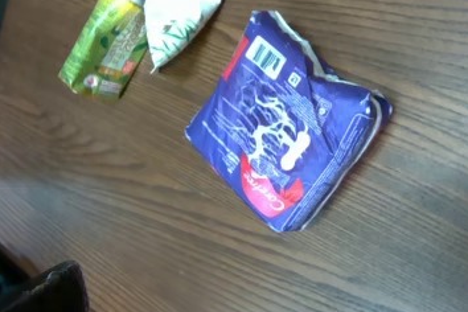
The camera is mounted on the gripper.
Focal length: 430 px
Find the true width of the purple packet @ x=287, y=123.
12.2 centimeters
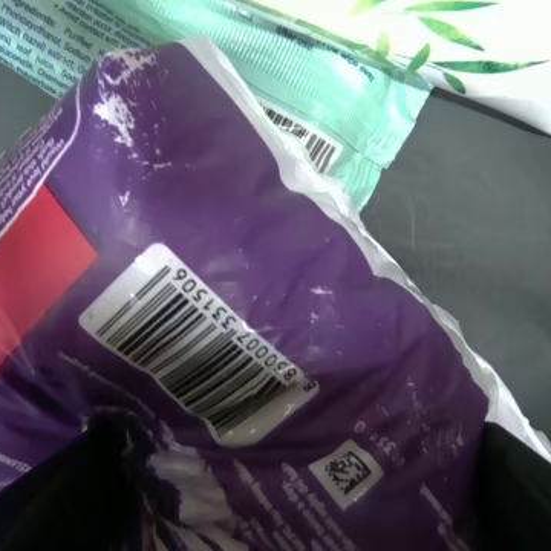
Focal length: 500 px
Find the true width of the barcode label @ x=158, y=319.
1.5 centimeters
